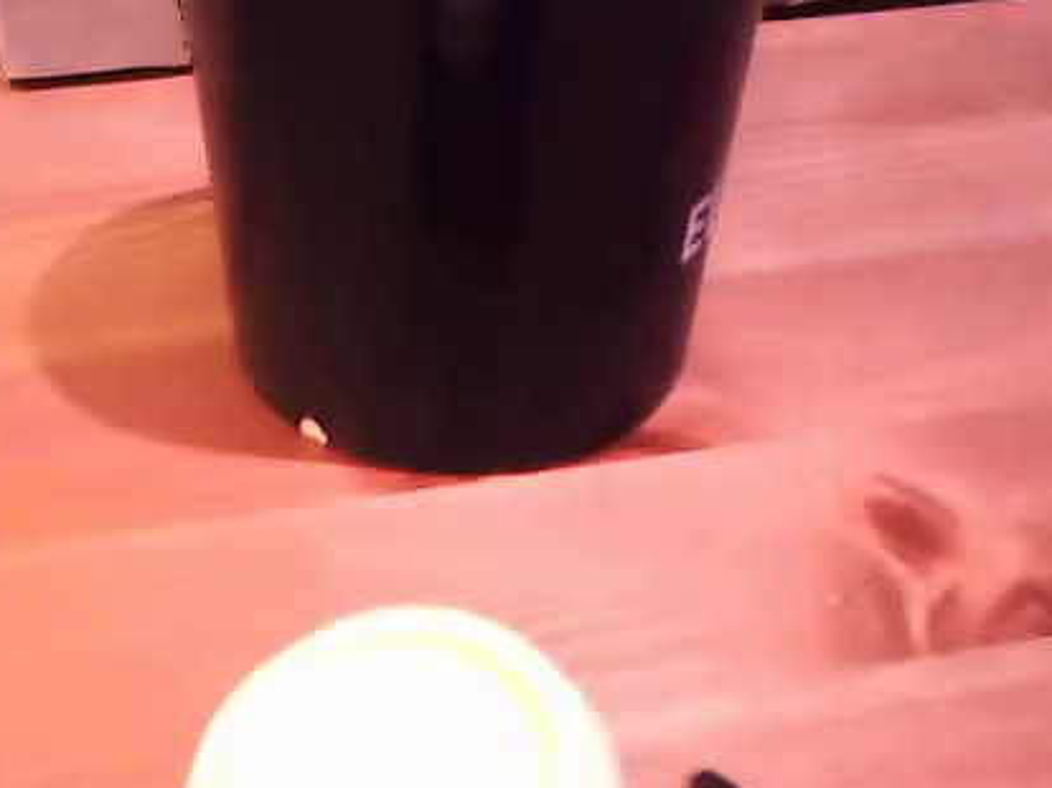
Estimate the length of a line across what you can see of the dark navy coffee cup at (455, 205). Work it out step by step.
Physical span ≈ 7.2 cm
Edge pixels: (217, 205), (715, 205)
Span in pixels = 715 - 217 = 498 px
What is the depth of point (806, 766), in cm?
14.4
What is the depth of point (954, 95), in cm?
27.0
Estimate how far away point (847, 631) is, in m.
0.158
